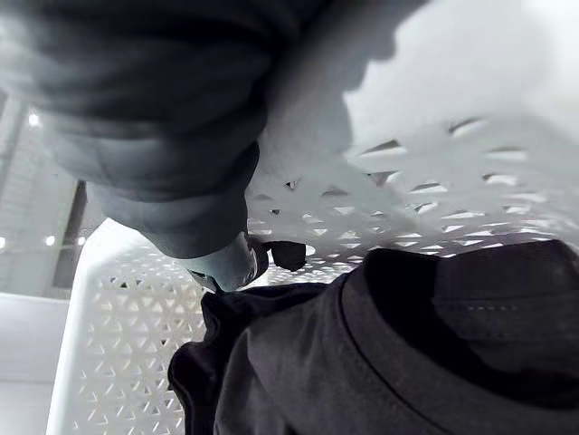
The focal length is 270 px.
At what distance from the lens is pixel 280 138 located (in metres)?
0.066

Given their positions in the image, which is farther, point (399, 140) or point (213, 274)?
point (213, 274)

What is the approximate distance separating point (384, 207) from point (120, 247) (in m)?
0.170

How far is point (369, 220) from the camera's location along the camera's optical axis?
0.100 meters

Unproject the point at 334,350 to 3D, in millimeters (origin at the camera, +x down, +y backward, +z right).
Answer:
(41, -92, 17)

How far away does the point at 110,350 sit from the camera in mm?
204

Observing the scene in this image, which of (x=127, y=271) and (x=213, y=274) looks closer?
(x=213, y=274)

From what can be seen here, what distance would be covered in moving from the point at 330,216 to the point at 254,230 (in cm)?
3.4

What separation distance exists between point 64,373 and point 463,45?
0.865ft

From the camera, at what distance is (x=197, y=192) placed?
0.063m

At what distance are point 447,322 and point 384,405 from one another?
38mm

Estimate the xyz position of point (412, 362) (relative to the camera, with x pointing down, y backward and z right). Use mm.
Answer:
(38, -77, 37)

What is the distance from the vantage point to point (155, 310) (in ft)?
0.753

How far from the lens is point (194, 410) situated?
16.6 cm

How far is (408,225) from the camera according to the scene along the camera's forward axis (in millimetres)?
100

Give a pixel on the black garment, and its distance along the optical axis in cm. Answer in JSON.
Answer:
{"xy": [380, 362], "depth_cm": 8.2}

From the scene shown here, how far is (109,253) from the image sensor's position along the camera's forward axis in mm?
187

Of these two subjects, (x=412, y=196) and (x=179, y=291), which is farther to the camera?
(x=179, y=291)
